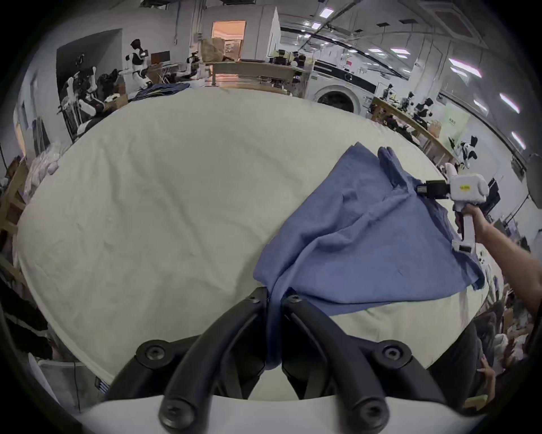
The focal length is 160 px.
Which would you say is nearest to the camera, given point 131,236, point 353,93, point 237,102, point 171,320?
point 171,320

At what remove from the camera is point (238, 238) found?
178 mm

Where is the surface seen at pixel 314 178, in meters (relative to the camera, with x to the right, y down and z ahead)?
(0.074, -0.068, 0.265)

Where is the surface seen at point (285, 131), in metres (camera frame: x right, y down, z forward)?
(0.035, -0.215, 0.363)

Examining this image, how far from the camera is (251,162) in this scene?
0.261 meters

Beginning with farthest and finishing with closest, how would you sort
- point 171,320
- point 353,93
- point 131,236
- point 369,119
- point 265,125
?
1. point 369,119
2. point 353,93
3. point 265,125
4. point 131,236
5. point 171,320

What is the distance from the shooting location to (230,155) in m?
0.263

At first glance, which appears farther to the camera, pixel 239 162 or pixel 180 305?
pixel 239 162

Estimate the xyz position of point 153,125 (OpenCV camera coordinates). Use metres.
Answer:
(-0.322, -0.252, 0.312)

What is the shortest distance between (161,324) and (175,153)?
27.1cm

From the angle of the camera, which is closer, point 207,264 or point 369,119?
point 207,264

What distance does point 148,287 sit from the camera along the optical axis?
0.413ft

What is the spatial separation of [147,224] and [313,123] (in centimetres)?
51.9

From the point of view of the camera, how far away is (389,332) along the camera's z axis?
12.9 cm

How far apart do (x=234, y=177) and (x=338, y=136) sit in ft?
1.211

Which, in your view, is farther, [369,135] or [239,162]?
[369,135]

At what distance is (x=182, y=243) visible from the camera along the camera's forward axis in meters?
0.162

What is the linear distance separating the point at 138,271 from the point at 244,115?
17.51 inches

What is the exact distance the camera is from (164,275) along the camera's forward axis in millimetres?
138

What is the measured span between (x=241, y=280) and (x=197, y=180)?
0.156 metres

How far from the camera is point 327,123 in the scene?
489mm

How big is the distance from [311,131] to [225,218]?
360mm

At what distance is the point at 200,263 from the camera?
15.5cm
